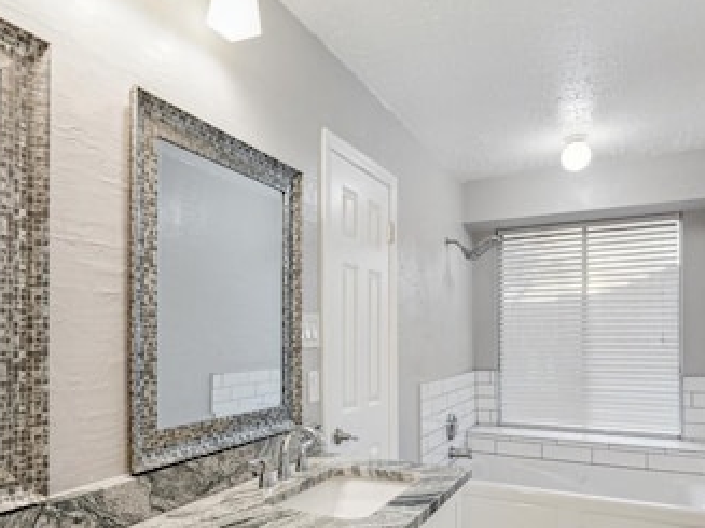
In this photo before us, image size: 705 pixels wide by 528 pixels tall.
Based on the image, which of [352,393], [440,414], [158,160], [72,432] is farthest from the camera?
[440,414]

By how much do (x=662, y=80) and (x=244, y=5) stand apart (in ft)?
6.46

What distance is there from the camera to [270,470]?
158 cm

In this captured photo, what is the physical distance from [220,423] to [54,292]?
2.05 feet

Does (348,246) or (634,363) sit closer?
(348,246)

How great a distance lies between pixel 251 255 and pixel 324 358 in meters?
0.56

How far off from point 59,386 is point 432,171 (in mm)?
2832

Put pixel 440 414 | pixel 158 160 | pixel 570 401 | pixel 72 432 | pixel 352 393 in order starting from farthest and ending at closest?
pixel 570 401, pixel 440 414, pixel 352 393, pixel 158 160, pixel 72 432

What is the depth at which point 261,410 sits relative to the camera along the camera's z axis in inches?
67.3

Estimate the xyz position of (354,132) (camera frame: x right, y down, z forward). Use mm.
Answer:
(0, -545, 2507)

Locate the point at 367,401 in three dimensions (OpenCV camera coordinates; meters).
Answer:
(0.06, 0.61, 2.40)

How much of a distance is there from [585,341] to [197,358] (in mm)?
3380

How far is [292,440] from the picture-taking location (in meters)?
1.65

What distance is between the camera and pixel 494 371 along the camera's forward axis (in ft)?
14.1

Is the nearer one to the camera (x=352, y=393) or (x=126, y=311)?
(x=126, y=311)

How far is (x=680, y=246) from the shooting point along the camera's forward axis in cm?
399

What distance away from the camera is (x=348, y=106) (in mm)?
2464

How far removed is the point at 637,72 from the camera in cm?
259

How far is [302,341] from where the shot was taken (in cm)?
194

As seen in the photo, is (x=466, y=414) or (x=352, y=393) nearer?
(x=352, y=393)

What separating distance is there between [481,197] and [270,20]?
252 centimetres

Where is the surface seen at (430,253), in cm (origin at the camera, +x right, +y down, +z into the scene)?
(46, -4, 347)

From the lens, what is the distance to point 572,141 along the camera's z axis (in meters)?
3.38
